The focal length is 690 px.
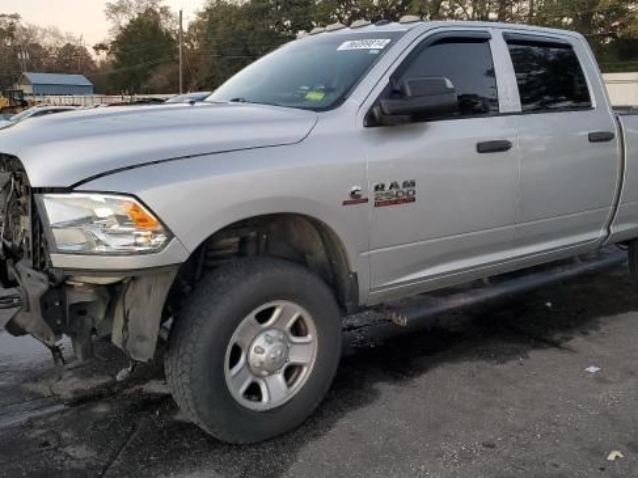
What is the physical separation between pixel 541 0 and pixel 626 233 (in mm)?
41162

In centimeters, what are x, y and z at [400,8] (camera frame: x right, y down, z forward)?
(629, -1786, 5295)

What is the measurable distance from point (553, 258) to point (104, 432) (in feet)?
9.94

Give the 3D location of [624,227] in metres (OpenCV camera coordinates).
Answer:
(2.28, -0.09, 5.04)

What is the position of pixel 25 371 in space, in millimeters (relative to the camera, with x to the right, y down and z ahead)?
(-1806, 816, 4371)

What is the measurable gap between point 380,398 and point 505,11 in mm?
44352

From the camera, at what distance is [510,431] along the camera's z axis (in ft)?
11.1

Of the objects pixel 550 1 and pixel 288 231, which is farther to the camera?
pixel 550 1

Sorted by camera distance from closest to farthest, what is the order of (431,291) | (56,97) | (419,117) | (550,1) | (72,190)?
(72,190) < (419,117) < (431,291) < (550,1) < (56,97)

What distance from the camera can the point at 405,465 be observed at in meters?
3.11

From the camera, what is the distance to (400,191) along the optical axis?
11.8 feet

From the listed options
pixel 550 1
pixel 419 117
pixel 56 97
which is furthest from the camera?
pixel 56 97

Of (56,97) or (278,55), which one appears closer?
(278,55)

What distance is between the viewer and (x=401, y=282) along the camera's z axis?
3.80 m

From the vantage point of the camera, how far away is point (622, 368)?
163 inches

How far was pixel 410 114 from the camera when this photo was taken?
3.44 meters

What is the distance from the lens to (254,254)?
3.51m

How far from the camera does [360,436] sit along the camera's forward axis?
339 centimetres

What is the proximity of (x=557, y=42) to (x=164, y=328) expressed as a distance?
10.8ft

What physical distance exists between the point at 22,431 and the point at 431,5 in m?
47.9

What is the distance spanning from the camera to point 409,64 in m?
3.79

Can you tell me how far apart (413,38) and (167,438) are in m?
2.49

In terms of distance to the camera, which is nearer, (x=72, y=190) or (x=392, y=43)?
(x=72, y=190)
